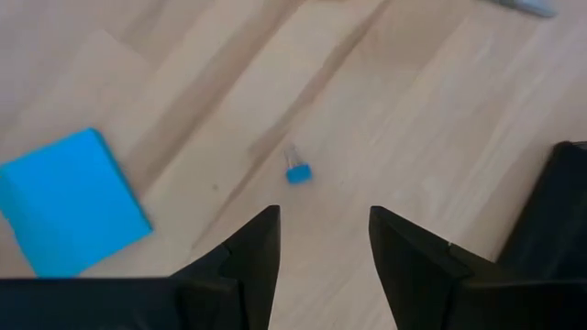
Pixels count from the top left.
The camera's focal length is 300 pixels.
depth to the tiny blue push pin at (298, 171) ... 19.9 centimeters
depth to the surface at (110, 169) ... 18.9 centimeters
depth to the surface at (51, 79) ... 19.5 centimeters
